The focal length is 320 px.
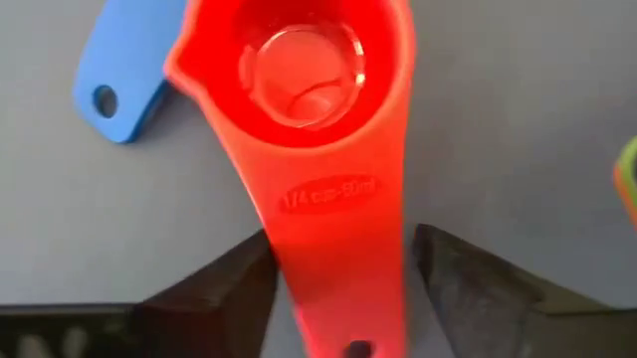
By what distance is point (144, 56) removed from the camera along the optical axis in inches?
3.98

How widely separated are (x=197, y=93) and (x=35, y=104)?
0.247 feet

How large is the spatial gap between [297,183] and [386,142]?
2.4 cm

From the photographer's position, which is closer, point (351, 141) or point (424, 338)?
point (351, 141)

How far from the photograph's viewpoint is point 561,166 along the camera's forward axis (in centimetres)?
10.3

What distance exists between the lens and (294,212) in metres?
0.080

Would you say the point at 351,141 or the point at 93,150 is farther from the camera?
the point at 93,150

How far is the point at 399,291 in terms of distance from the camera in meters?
0.086

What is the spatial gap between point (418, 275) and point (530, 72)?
77mm

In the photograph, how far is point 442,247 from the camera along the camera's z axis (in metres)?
0.088

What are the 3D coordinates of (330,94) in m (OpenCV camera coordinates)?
(0.003, -0.026, 0.098)

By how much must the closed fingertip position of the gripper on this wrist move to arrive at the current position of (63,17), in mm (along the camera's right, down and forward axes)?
(-102, -77, 4)

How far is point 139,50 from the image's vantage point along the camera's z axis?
10.1 centimetres

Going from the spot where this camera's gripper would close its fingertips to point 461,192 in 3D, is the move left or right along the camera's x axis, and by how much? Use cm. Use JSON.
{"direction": "right", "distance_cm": 3.5}

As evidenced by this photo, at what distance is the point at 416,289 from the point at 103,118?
0.117m

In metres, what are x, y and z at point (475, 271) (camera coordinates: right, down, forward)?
(0.035, 0.020, 0.073)

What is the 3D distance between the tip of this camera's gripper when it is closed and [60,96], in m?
0.112

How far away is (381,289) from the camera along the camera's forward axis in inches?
3.39

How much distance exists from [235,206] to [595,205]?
0.380ft

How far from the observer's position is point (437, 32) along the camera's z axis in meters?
0.109

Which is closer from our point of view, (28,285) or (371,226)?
(371,226)

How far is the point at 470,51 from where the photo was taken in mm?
108

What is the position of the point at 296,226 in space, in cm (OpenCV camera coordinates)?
(-0.6, 1.1, 8.1)

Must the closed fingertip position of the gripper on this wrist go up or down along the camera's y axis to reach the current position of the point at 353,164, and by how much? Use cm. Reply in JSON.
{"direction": "up", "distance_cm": 2.3}
